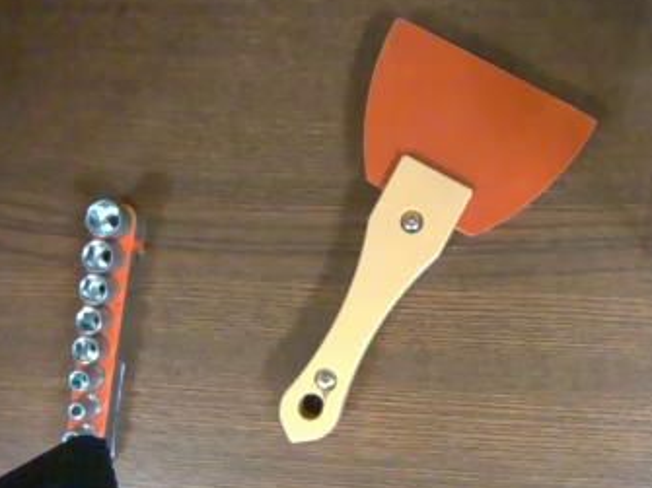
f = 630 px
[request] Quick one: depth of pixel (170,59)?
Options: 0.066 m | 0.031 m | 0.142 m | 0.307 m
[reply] 0.307 m
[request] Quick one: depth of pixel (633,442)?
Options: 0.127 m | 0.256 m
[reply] 0.256 m
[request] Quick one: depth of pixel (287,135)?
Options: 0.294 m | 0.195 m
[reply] 0.294 m
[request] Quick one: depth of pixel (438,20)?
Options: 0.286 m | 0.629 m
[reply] 0.286 m
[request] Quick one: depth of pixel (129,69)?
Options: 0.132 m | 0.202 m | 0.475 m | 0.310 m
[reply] 0.310 m
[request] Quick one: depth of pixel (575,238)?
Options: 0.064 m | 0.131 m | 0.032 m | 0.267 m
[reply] 0.267 m
